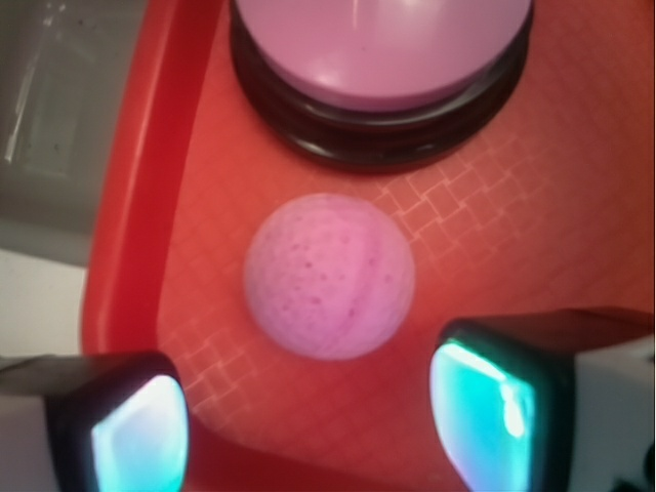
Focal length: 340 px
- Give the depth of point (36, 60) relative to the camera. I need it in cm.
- ~14.1 centimeters
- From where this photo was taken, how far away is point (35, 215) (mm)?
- ~134 millimeters
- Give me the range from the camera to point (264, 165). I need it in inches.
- ~4.4 inches
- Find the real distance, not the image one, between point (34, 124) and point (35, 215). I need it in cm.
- ~4.2 centimeters
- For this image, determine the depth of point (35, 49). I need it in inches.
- ~5.6 inches
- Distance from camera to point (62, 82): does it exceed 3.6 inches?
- yes
